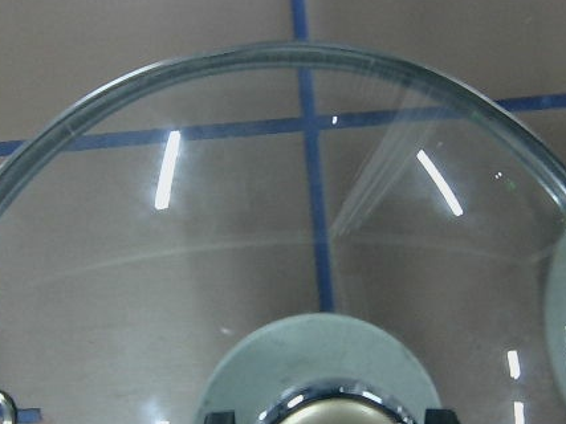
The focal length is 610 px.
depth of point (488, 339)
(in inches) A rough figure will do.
16
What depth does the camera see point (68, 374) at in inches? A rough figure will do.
16
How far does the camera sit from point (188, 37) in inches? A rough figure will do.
16
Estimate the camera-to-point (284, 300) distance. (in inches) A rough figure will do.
16
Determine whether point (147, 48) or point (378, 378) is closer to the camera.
point (378, 378)
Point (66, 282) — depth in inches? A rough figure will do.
16
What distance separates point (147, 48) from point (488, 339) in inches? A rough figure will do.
12
